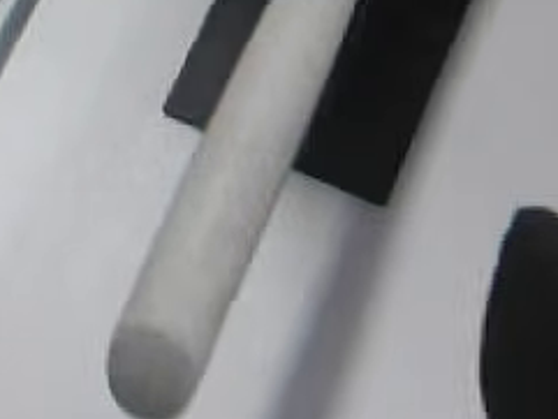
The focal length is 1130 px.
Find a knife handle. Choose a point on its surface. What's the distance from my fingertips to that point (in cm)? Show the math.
Where the fingertips would meet: pixel (185, 311), depth ≈ 12.1 cm
Knife handle: pixel (251, 142), depth ≈ 21.6 cm
Forward = object depth - fingertip depth = 21.6 - 12.1 = 9.5 cm
Right of the fingertips ≈ 1.2 cm
Down from the fingertips ≈ -1.2 cm
Straight-line distance = √(forward² + right² + down²) = √(9.5² + 1.2² + (-1.2)²) = 9.7 cm
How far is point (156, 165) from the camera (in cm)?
36.1
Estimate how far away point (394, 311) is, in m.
0.35
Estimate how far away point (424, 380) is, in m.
0.34
